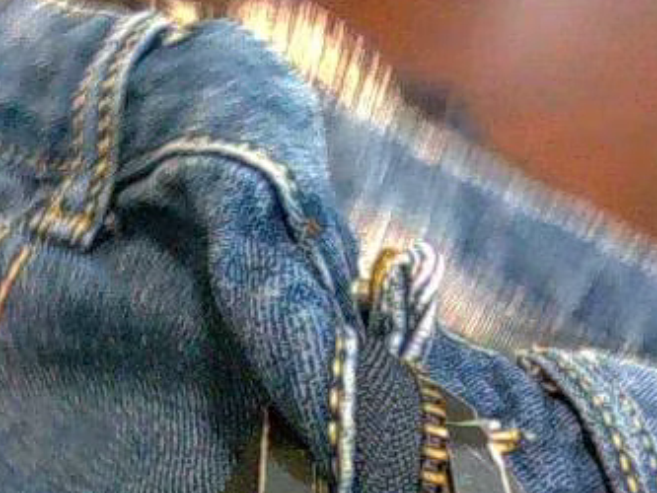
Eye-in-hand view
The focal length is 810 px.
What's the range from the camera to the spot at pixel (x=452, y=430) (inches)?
Roughly 3.4 inches.
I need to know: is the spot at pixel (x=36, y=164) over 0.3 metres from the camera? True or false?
False.
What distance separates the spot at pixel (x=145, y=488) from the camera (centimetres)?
Roughly 10.6 centimetres.
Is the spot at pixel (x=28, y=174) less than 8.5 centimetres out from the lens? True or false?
False.
